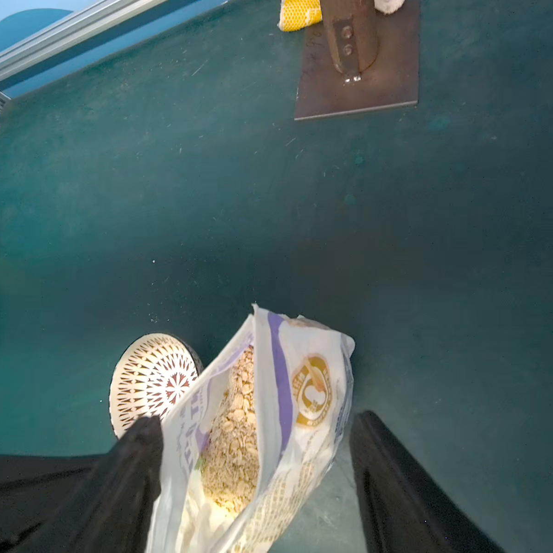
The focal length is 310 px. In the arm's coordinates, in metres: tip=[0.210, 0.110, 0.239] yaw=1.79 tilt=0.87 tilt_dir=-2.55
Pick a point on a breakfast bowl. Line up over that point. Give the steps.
Breakfast bowl: at (155, 379)
Spot straight below the gripper: (344, 400)
Error right in the image ≈ -0.209 m
Error up in the image ≈ 0.018 m
Image right, in the arm's axes = (cos(yaw), sin(yaw)) = (cos(1.79), sin(1.79)) = (-0.217, 0.976)
Image up, in the arm's axes = (-sin(yaw), cos(yaw)) = (-0.976, -0.217)
Move = error right * image right + error up * image up = -0.209 * (-0.217, 0.976) + 0.018 * (-0.976, -0.217) = (0.028, -0.208) m
Target = tip + move = (0.210, 0.110) + (0.028, -0.208) = (0.238, -0.098) m
Distance to move = sqrt(0.028^2 + (-0.208)^2) = 0.210 m
Already lined up (within 0.02 m)? 0.210 >= 0.02, so no
